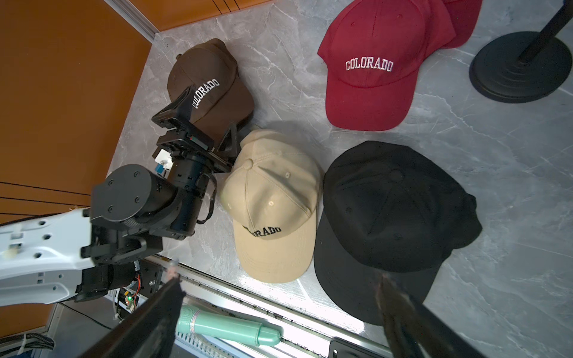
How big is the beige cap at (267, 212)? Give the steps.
Physical size ≈ 27.2 cm
Edges: (261, 280), (276, 132)
Size in the image = √((276 - 261)² + (280 - 132)²) = 149 px
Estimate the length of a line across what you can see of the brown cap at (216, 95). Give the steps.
Physical size ≈ 22.9 cm
Edges: (183, 53), (240, 124)
Size in the image = √((240 - 183)² + (124 - 53)²) = 91 px
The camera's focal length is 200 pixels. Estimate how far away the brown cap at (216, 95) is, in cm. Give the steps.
Depth = focal length · physical size / size in the image = 200 · 22.9 / 91 = 50.3 cm
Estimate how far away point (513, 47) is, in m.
0.321
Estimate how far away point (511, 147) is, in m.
0.307
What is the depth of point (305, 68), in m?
0.484
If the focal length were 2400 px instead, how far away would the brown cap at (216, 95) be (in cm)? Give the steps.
Depth = focal length · physical size / size in the image = 2400 · 22.9 / 91 = 604.0 cm
